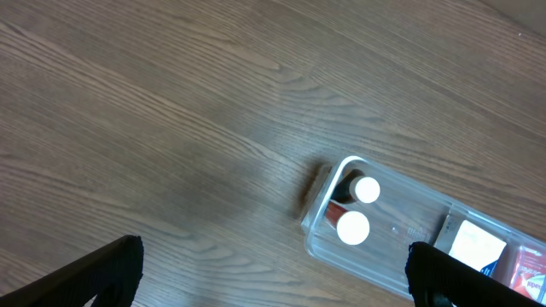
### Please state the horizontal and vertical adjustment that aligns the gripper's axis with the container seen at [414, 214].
Right: 22.3cm, then down: 20.8cm.

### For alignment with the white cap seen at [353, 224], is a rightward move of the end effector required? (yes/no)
Yes.

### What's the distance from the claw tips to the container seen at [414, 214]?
41.6cm.

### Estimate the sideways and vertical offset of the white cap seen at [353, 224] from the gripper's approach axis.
Right: 8.2cm, then down: 11.7cm.

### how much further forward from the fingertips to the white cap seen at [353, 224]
15.2cm.

